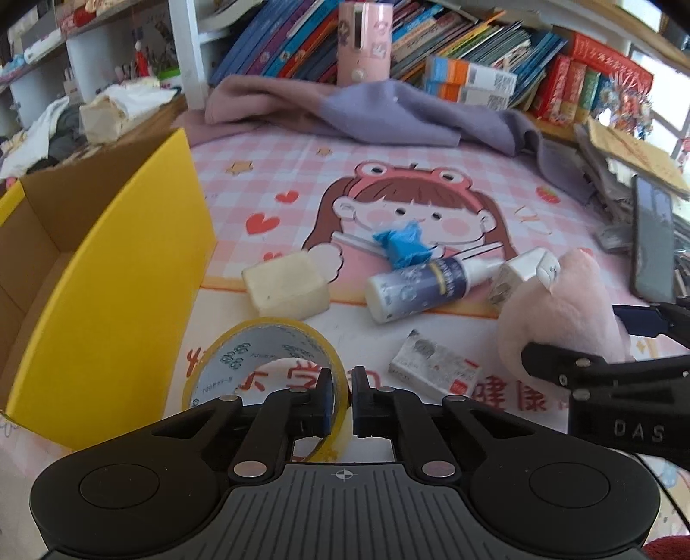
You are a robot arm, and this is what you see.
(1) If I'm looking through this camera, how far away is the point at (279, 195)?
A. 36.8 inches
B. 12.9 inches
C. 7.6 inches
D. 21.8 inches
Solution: B
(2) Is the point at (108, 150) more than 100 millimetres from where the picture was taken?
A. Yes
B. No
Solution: A
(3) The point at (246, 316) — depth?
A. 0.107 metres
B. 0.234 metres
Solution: B
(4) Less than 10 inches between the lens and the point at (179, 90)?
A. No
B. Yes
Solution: A
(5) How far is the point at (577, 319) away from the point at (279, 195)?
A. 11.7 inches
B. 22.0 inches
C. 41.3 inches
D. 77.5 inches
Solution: A
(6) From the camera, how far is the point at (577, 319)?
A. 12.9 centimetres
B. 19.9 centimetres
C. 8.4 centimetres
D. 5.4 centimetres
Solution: A
